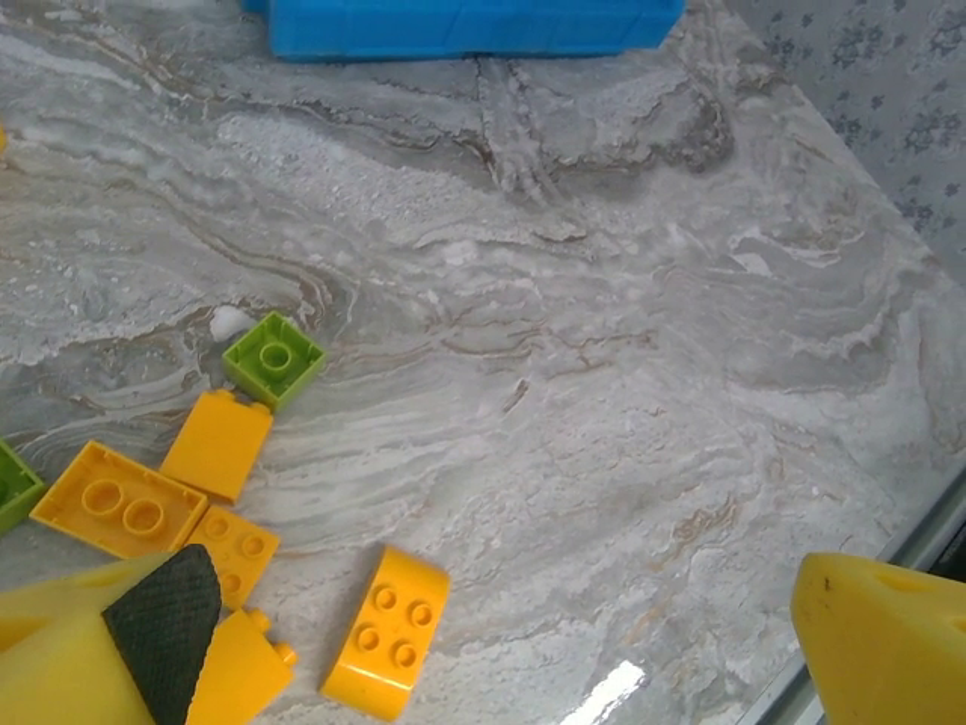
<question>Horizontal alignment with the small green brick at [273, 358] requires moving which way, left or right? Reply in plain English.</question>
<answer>Hmm, left.</answer>
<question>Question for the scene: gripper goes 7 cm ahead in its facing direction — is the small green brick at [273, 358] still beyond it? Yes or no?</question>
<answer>Yes.</answer>
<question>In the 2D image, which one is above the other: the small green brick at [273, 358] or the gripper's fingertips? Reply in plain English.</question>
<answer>In the 2D image, the small green brick at [273, 358] is above the gripper's fingertips.</answer>
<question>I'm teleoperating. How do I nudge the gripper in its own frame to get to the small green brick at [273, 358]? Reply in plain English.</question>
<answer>Move 10.2 cm to the left, 4.2 cm down and 17.3 cm forward.</answer>
